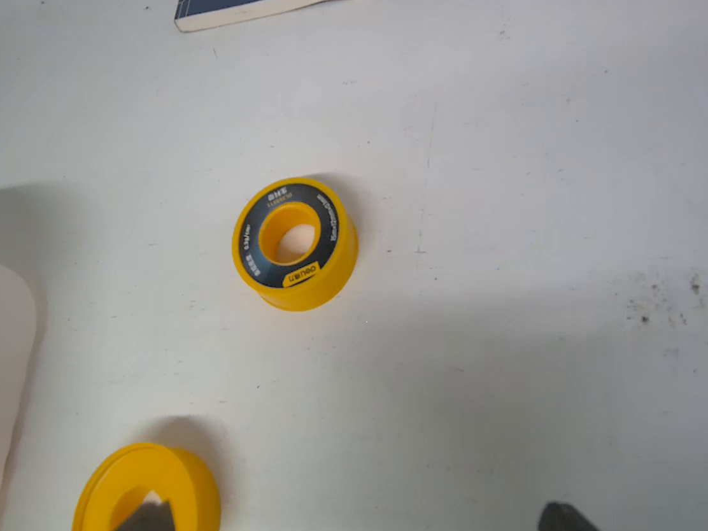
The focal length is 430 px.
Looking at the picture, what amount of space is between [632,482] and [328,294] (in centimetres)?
12.9

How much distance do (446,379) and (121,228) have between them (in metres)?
0.193

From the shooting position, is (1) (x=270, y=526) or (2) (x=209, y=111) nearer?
(1) (x=270, y=526)

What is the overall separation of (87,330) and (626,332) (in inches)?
9.85

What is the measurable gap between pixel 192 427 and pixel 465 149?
0.175 metres

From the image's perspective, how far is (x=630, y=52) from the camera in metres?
0.207

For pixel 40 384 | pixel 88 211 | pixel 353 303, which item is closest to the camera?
pixel 353 303

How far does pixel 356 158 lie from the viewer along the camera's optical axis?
0.221m

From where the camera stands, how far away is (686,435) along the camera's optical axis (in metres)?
0.147

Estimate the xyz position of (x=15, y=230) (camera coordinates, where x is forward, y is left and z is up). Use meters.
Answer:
(0.261, 0.210, 0.020)

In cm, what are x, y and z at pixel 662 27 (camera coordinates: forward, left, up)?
(20.8, -14.4, 10.4)

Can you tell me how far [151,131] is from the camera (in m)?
0.264

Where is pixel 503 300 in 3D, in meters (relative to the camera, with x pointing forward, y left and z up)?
(0.178, -0.062, -0.014)

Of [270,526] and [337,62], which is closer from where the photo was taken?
[270,526]

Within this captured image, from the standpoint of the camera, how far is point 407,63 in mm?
236

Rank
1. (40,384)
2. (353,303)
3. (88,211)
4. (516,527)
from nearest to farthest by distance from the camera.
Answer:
(516,527)
(353,303)
(40,384)
(88,211)

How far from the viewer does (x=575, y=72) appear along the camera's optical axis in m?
0.210

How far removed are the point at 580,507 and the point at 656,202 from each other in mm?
116

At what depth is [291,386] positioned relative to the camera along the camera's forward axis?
0.185 metres

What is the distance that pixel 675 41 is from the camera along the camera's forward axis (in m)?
0.204

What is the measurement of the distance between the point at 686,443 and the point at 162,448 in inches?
7.63

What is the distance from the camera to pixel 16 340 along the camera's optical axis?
0.217 m

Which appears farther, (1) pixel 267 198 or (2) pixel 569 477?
(1) pixel 267 198
